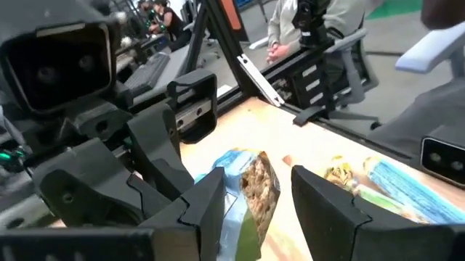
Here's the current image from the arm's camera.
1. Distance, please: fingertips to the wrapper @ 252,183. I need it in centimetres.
0.5 cm
